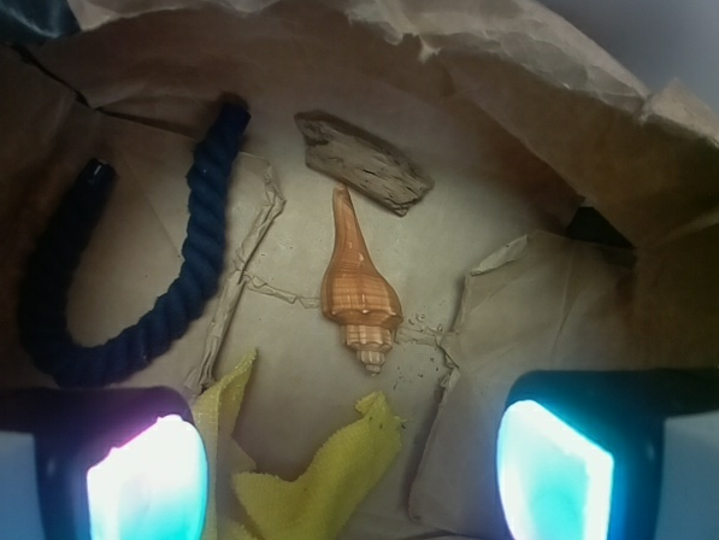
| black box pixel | Not visible |
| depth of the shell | 161 mm |
